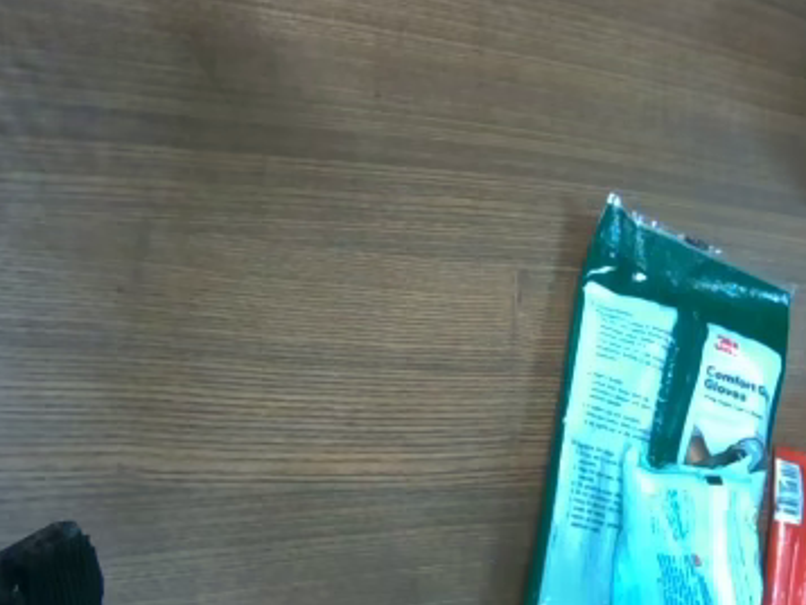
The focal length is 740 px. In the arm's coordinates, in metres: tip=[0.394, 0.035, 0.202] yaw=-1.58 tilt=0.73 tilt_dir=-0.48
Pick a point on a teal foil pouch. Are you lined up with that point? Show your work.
Teal foil pouch: at (682, 321)
Where the gripper would land if lowered straight down: (269, 478)
Offset right in the image: about 0.196 m
Offset up in the image: about 0.077 m
Image right, in the arm's axes = (cos(yaw), sin(yaw)) = (cos(-1.58), sin(-1.58)) = (-0.009, -1.000)
Image up, in the arm's axes = (-sin(yaw), cos(yaw)) = (1.000, -0.009)
Move = offset right * image right + offset up * image up = 0.196 * (-0.009, -1.000) + 0.077 * (1.000, -0.009) = (0.075, -0.197) m
Goal = tip + move = (0.394, 0.035) + (0.075, -0.197) = (0.469, -0.162) m
Length of the move = sqrt(0.075^2 + (-0.197)^2) = 0.211 m
Lined up (within 0.02 m)? 0.211 >= 0.02, so no
